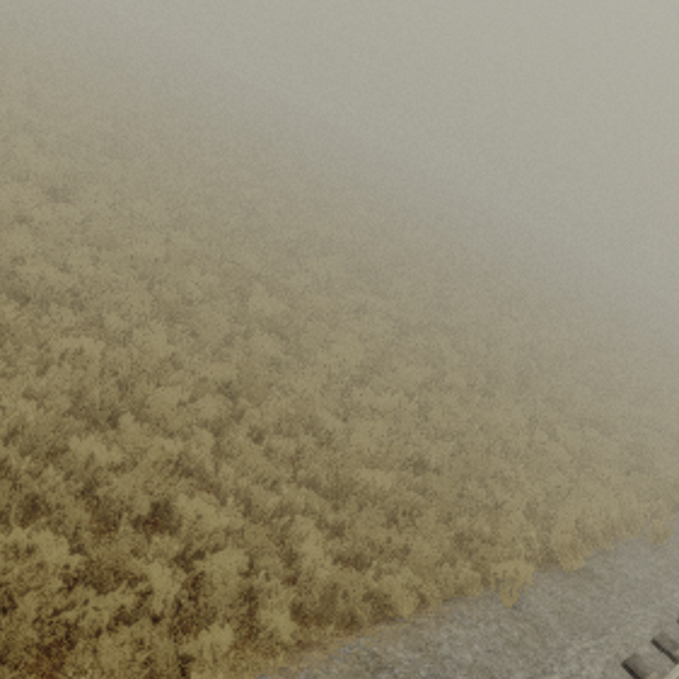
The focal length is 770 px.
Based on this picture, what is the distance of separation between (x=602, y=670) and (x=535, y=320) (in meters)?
20.0

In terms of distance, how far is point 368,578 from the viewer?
896 cm

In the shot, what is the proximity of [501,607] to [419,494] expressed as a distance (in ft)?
9.51

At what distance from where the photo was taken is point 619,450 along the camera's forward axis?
1858 centimetres

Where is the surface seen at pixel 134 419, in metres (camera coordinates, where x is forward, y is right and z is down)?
(9.62, -2.41, 0.90)

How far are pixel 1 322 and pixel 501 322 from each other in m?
18.1

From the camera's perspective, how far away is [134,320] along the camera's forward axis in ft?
40.4

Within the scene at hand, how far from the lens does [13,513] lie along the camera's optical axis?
24.5 ft

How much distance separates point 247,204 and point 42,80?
333 inches

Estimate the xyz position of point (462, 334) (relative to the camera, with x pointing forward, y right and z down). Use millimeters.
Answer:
(21355, 3502, -205)

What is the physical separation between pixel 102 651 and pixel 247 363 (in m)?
6.40

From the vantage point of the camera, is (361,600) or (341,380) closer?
(361,600)

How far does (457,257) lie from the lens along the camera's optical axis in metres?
34.1

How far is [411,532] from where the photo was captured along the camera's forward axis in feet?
33.4

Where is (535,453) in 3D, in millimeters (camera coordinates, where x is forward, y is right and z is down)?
(16119, 4143, 2311)

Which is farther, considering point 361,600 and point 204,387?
point 204,387

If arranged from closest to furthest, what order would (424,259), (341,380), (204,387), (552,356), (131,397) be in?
(131,397) → (204,387) → (341,380) → (552,356) → (424,259)

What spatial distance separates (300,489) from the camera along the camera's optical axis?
10074 mm

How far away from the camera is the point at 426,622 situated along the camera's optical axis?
8.61 meters

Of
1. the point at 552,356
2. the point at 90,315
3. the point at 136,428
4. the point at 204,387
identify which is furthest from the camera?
the point at 552,356

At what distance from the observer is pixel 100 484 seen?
27.7 ft

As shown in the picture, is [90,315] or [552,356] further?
[552,356]

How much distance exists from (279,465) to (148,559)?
10.5ft
